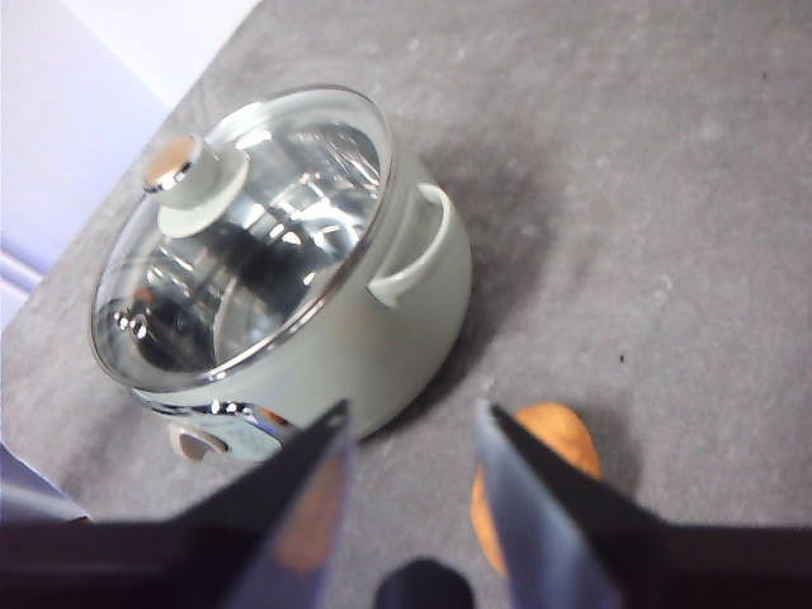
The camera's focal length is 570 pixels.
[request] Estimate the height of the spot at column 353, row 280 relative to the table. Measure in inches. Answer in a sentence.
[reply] The spot at column 353, row 280 is 5.1 inches above the table.
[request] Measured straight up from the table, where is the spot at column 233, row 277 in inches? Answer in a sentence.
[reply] The spot at column 233, row 277 is 2.4 inches above the table.
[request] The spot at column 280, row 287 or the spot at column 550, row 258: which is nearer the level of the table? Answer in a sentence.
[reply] Of the spot at column 280, row 287 and the spot at column 550, row 258, the spot at column 550, row 258 is lower.
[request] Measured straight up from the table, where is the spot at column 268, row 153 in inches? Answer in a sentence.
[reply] Measured up from the table, the spot at column 268, row 153 is at 4.8 inches.
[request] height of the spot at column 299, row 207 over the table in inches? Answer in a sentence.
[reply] Relative to the table, the height of the spot at column 299, row 207 is 2.9 inches.
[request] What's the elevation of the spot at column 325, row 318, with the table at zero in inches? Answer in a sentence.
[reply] Relative to the table, the height of the spot at column 325, row 318 is 5.0 inches.
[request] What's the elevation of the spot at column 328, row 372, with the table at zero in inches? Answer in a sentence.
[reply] Relative to the table, the height of the spot at column 328, row 372 is 3.8 inches.
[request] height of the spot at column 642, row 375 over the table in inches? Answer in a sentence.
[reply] The spot at column 642, row 375 is 0.0 inches above the table.
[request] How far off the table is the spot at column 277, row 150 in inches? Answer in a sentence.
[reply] The spot at column 277, row 150 is 4.8 inches above the table.
